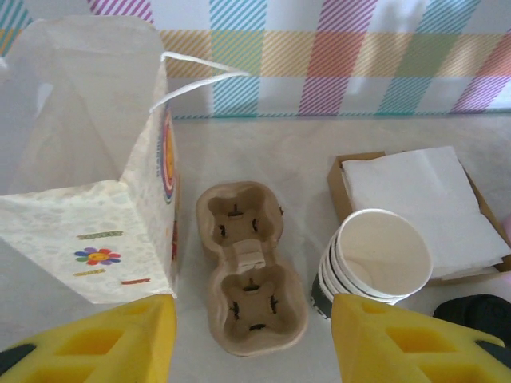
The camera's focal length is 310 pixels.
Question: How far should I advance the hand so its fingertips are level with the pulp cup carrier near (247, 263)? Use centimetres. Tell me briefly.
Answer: Roughly 23.2 cm.

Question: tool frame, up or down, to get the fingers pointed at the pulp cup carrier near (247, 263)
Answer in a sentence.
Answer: You'd move down.

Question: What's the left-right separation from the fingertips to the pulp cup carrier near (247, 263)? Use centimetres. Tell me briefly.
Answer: Best guess: 0.4 cm to the left.

